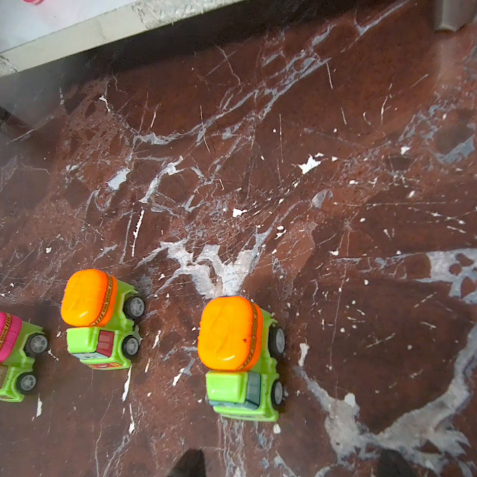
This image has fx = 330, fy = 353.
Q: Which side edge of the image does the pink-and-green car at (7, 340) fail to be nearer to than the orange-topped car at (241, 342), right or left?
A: right
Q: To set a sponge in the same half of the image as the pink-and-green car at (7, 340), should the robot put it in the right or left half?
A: left
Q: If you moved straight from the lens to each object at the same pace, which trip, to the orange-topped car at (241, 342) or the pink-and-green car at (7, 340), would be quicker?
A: the orange-topped car
